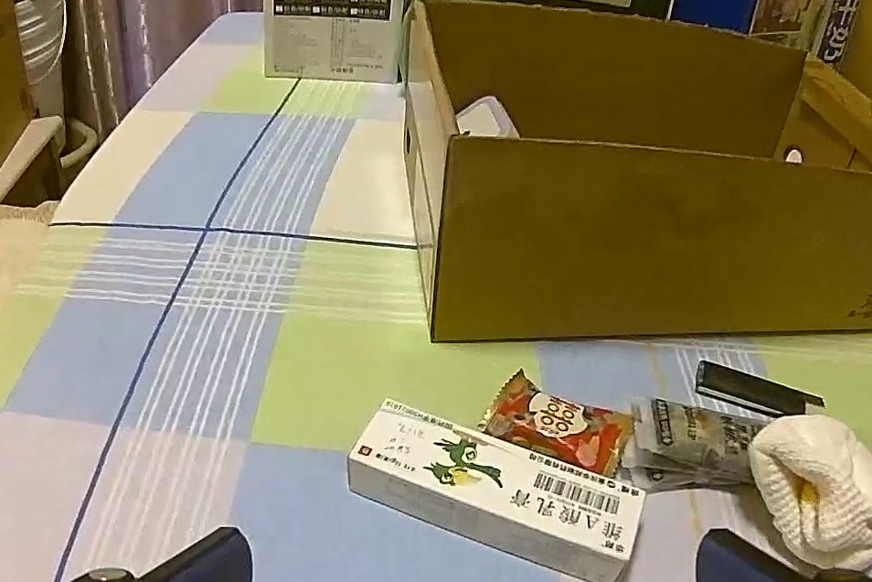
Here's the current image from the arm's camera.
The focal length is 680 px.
Operator: To drag the red snack packet seen at column 587, row 437 away from the centre of the photo, which way should it be pulled, right or left?
Robot: right
Operator: If this photo were flipped top-to-bottom, on which side would the red snack packet seen at column 587, row 437 appear, left or right?
Robot: right
Operator: To keep the part of the cardboard box seen at column 648, row 202 in view, which half of the photo should you cover, the left or right?
Robot: left
